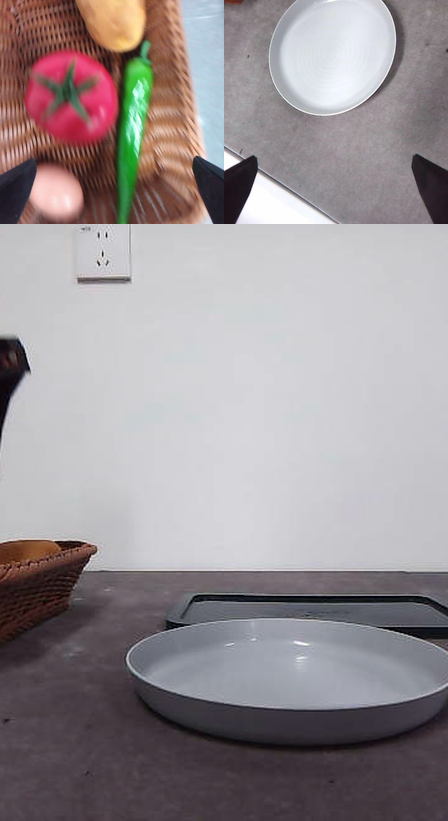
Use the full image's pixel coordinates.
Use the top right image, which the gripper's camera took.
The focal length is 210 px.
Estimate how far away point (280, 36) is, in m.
0.32
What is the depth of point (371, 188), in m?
0.27
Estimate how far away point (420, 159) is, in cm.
11.3
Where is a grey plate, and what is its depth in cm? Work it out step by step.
Location: (333, 53)
Edges: (268, 58), (393, 58)
Apparent span = 393 - 268 = 125 px
Physical span ≈ 18.2 cm
Depth = focal length × physical span / apparent span = 210 × 18.2 / 125 = 30.6 cm
